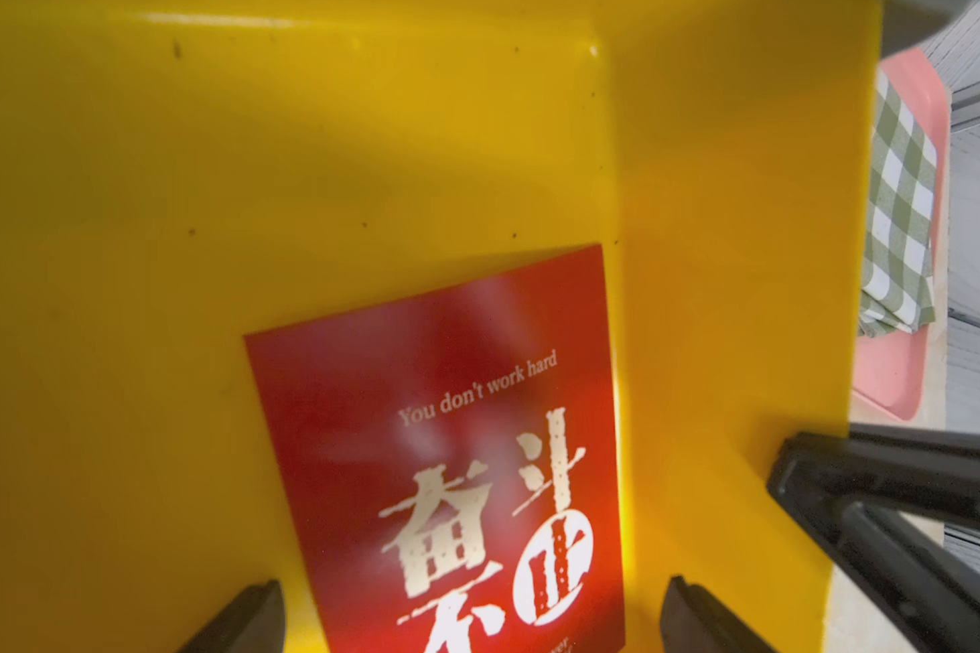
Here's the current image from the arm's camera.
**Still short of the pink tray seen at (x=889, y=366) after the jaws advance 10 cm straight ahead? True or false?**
true

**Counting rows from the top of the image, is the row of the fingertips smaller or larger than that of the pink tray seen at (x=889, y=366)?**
larger

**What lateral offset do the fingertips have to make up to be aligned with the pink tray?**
right by 35 cm

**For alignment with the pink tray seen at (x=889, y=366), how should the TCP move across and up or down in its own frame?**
right by 35 cm and down by 9 cm

